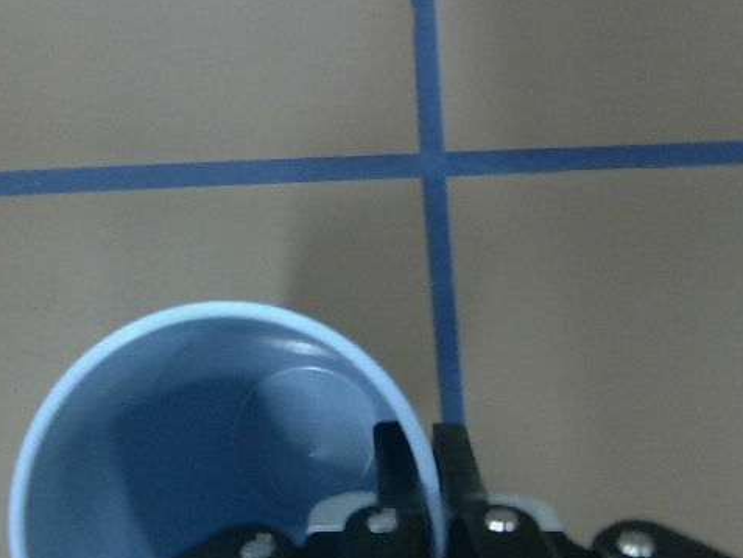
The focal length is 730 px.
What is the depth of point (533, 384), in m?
0.296
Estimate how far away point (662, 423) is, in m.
0.298
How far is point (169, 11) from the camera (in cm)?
28.7
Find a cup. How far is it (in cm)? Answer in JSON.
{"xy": [218, 415], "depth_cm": 22.0}
